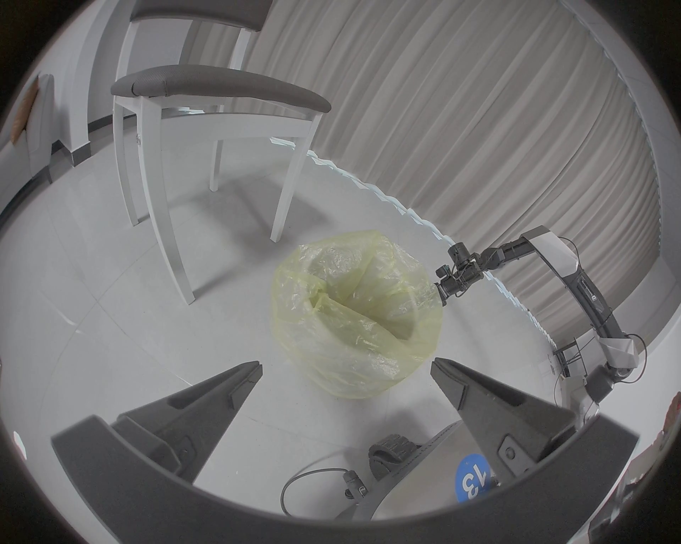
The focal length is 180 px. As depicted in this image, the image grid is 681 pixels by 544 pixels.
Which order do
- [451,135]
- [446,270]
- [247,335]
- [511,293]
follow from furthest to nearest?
[511,293]
[451,135]
[446,270]
[247,335]

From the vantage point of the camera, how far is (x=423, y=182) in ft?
4.04

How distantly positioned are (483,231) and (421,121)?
3.308 feet

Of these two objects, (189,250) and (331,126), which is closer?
(189,250)

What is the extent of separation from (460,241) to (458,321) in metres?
0.92

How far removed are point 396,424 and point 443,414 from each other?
21.2 centimetres

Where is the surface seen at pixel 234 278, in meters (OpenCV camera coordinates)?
(-0.295, 0.013, 0.466)

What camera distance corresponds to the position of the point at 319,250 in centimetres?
30.8

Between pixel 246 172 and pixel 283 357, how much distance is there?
893mm

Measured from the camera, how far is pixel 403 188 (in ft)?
4.31

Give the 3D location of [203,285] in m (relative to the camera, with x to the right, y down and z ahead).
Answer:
(-0.358, 0.033, 0.410)

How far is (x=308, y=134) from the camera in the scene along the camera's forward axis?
0.36m

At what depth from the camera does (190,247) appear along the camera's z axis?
44.9 centimetres

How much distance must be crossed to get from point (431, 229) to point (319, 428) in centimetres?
156.4

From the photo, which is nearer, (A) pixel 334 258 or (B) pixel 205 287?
(A) pixel 334 258

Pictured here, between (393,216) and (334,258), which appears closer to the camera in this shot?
(334,258)

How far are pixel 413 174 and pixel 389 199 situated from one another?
10.60 inches

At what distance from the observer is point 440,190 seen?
123.0cm

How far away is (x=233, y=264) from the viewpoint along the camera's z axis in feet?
1.60

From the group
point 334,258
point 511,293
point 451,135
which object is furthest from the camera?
point 511,293

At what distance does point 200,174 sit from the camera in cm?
65.0

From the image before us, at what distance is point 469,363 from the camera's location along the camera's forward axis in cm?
67.5

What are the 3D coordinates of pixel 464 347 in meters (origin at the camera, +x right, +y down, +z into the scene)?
(0.570, 0.345, 0.726)
